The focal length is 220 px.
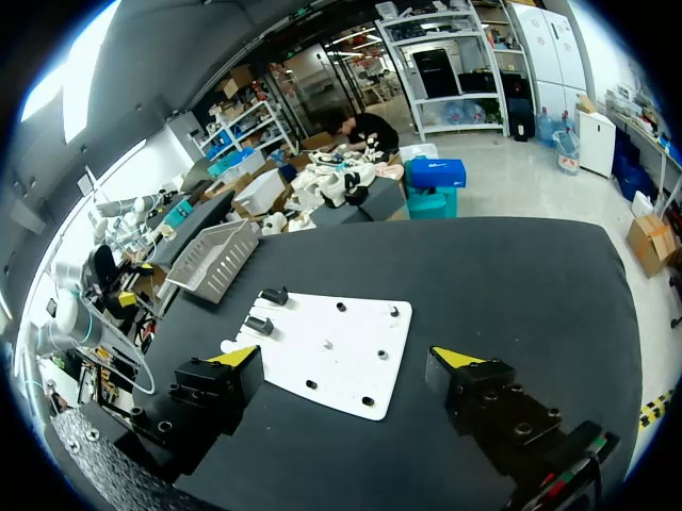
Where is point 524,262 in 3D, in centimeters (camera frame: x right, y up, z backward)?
(26.3, 0.7, -25.4)

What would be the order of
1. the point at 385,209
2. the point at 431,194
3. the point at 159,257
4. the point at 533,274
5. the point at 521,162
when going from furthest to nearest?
1. the point at 521,162
2. the point at 159,257
3. the point at 431,194
4. the point at 385,209
5. the point at 533,274

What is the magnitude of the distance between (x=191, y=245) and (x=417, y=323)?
0.80m

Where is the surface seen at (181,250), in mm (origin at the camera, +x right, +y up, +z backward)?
(-1001, 102, -1107)

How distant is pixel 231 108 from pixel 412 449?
14.560 feet

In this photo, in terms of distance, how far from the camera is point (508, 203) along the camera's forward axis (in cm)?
129.7

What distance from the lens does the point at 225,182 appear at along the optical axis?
2499mm

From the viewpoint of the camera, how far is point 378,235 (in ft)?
1.37

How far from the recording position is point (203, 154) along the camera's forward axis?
391.2 centimetres

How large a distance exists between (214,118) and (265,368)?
207.93 inches

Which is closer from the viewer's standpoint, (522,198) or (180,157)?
(522,198)

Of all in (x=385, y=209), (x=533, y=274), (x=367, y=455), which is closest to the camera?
(x=367, y=455)

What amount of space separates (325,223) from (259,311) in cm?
46.7

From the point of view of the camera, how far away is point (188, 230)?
1.27 m

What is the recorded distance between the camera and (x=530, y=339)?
0.626 ft

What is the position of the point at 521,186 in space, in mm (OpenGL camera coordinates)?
(1446, 664, -1342)

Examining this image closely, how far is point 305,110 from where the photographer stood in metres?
3.05

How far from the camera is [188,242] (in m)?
1.14

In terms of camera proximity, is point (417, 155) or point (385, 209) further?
point (417, 155)

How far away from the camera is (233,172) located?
7.625ft

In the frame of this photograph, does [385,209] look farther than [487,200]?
No

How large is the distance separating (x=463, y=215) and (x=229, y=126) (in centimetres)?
404.7

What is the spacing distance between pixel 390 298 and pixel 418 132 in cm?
338.8
